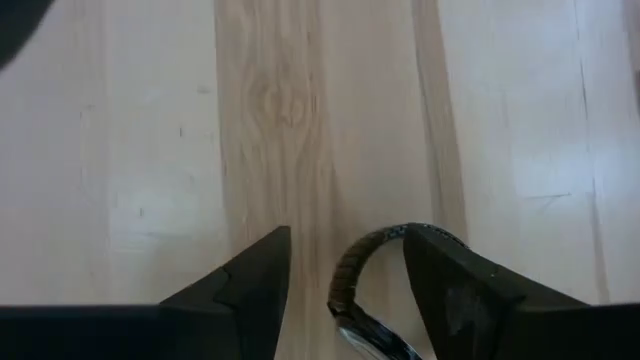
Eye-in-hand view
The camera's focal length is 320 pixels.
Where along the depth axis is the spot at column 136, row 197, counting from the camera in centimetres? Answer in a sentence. Relative to the camera, the spot at column 136, row 197 sits at a depth of 13 centimetres.
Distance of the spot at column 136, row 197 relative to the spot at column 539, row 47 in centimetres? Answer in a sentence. A straight line from the spot at column 539, row 47 to the spot at column 136, row 197 would be 20 centimetres long.
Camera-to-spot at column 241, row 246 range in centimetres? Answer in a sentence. The distance from the camera to the spot at column 241, row 246 is 13 centimetres.
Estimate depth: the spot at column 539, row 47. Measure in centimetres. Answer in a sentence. The z-distance from the camera to the spot at column 539, row 47 is 17 centimetres.
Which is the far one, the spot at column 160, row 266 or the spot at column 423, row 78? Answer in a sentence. Out of the spot at column 160, row 266 and the spot at column 423, row 78, the one further from the camera is the spot at column 423, row 78.
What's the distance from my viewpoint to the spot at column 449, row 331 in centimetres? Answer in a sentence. As far as I can tell, the spot at column 449, row 331 is 8 centimetres from the camera.
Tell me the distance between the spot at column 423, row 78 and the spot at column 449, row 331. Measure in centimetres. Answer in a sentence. As the crow flies, the spot at column 423, row 78 to the spot at column 449, row 331 is 12 centimetres.
